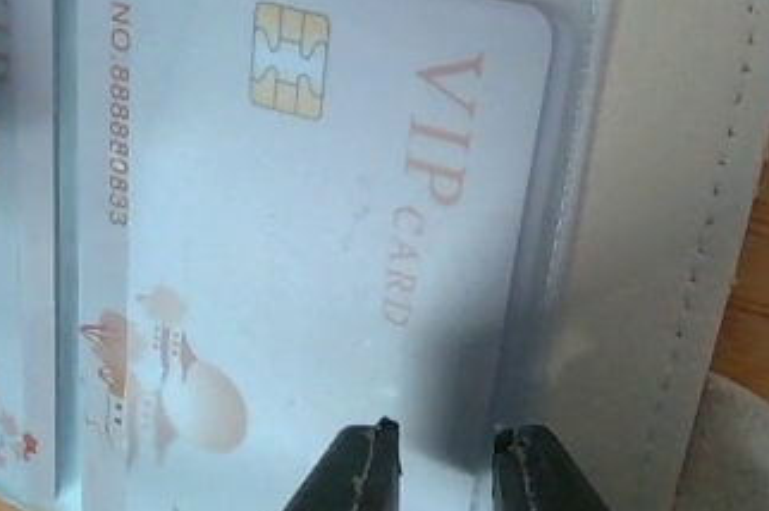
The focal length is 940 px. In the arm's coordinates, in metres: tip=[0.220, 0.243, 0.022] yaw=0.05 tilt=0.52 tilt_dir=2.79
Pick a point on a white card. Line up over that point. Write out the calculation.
White card: at (311, 134)
Spot straight below the gripper: (459, 459)
Offset right in the image ≈ -0.015 m
Offset up in the image ≈ 0.034 m
Image right, in the arm's axes = (cos(yaw), sin(yaw)) = (cos(0.05), sin(0.05)) = (0.999, 0.050)
Image up, in the arm's axes = (-sin(yaw), cos(yaw)) = (-0.050, 0.999)
Move = offset right × image right + offset up × image up = -0.015 × (0.999, 0.050) + 0.034 × (-0.050, 0.999) = (-0.017, 0.033) m
Goal = tip + move = (0.220, 0.243) + (-0.017, 0.033) = (0.203, 0.276) m
Distance to move = √((-0.017)² + 0.033²) = 0.037 m
Lined up before moving (within 0.02 m)? 0.037 ≥ 0.02, so no
